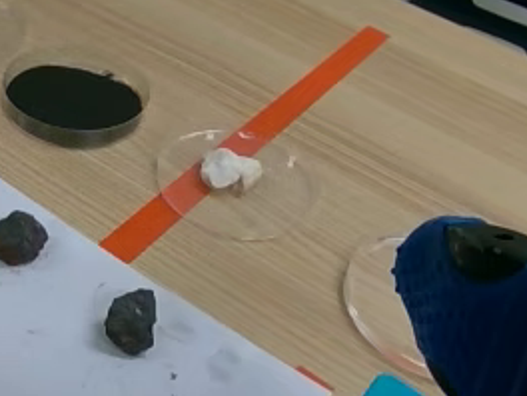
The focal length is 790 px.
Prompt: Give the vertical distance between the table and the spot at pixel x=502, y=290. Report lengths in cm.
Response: 23 cm.

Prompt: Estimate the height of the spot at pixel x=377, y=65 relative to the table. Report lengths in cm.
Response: 0 cm.

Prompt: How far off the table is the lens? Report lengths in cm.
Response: 29 cm.

